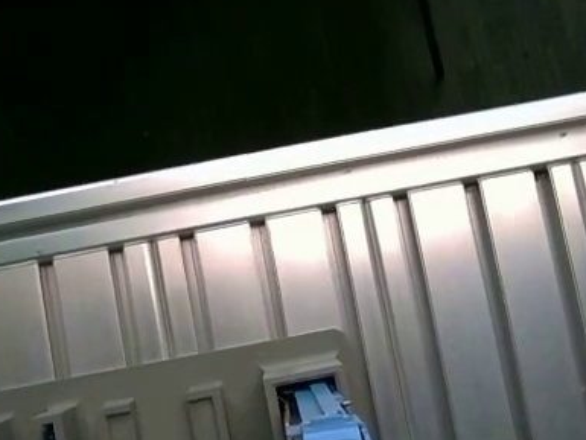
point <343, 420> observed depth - 19.4 cm.
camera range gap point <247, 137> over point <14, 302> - 78.3 cm.
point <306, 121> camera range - 109.9 cm.
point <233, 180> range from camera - 32.2 cm.
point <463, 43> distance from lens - 112.2 cm.
